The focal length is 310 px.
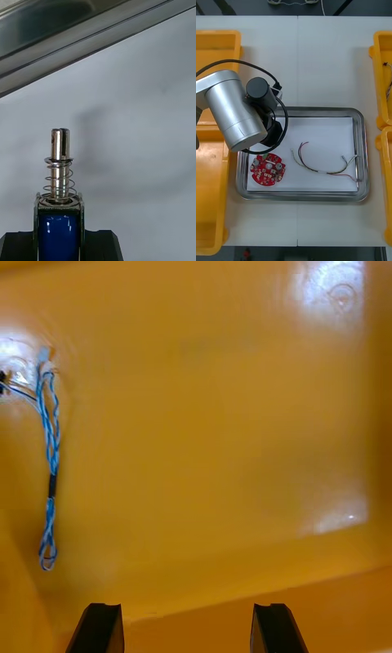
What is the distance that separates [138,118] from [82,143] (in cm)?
2.4

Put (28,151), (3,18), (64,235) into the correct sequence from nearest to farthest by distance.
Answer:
(3,18) < (64,235) < (28,151)

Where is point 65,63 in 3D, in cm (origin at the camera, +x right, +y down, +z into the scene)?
(-1.2, -2.5, 11.1)

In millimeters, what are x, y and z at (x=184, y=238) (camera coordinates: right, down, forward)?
(36, 46, 141)

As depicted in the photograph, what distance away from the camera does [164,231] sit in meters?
0.139

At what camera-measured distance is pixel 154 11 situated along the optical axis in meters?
0.104

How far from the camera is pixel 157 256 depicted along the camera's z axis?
14.2 centimetres

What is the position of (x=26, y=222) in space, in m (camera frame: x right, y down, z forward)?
(-0.030, 0.038, 0.129)

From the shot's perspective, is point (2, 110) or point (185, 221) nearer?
point (2, 110)

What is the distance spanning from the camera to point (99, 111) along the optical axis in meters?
0.119

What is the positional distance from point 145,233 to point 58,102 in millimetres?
68

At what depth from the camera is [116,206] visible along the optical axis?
5.20 inches

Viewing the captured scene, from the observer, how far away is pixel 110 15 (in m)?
0.085

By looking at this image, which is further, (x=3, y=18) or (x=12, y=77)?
(x=12, y=77)

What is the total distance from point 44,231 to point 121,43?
0.230 ft

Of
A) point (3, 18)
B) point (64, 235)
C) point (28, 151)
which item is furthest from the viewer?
point (28, 151)

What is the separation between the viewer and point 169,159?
0.129m

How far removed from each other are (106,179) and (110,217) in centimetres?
1.7

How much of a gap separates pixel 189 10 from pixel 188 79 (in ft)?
0.084

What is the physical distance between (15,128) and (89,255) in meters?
0.052

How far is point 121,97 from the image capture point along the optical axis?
0.118 meters

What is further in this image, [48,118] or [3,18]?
[48,118]

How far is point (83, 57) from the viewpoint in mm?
112
